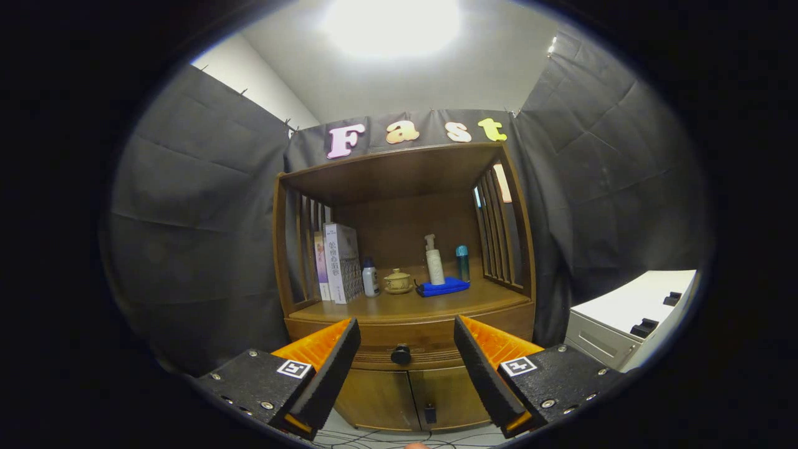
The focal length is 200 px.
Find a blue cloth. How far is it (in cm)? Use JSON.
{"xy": [444, 287], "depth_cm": 52.9}
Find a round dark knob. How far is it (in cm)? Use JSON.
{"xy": [401, 355], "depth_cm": 30.5}
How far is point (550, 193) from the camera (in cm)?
97.3
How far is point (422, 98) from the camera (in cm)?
197.6
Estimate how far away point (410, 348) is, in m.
0.338
